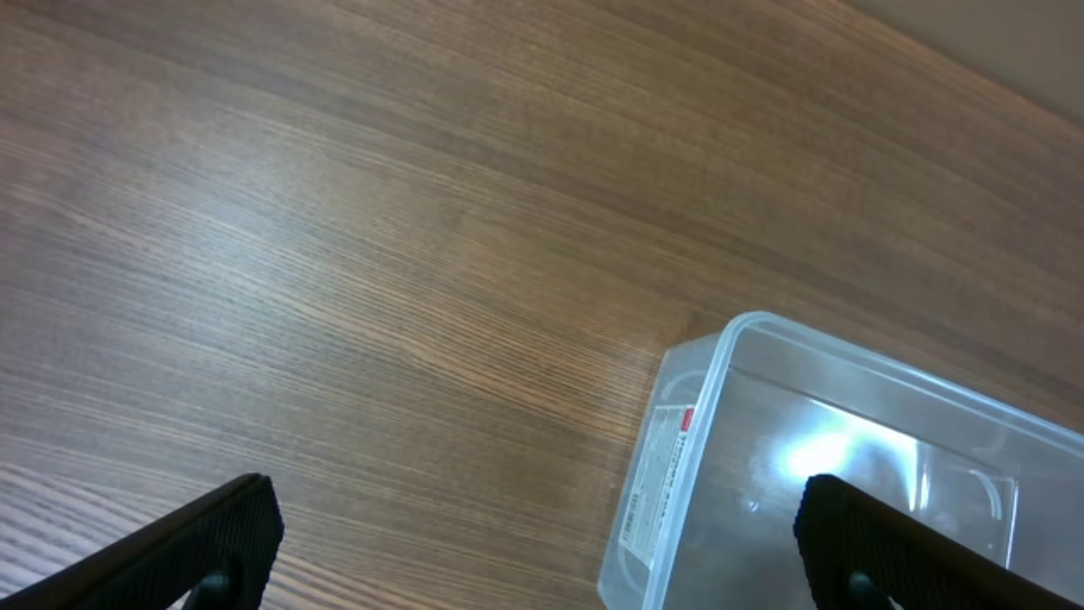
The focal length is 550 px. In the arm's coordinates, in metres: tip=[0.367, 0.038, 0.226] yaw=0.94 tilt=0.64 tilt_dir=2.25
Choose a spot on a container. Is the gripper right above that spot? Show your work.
Container: pixel (781, 405)
Where the gripper would land: (463, 425)
Offset right in the picture: about 0.214 m
Offset up in the picture: about 0.012 m
Picture right, in the arm's axes = (cos(yaw), sin(yaw)) = (cos(0.94), sin(0.94)) = (0.590, 0.808)
Picture up, in the arm's axes = (-sin(yaw), cos(yaw)) = (-0.808, 0.590)
Move = offset right * picture right + offset up * picture up = 0.214 * (0.590, 0.808) + 0.012 * (-0.808, 0.590) = (0.117, 0.180) m
Goal = tip + move = (0.367, 0.038) + (0.117, 0.180) = (0.484, 0.218) m
Length of the move = sqrt(0.117^2 + 0.180^2) = 0.215 m
Lined up (within 0.02 m)? 0.215 >= 0.02, so no
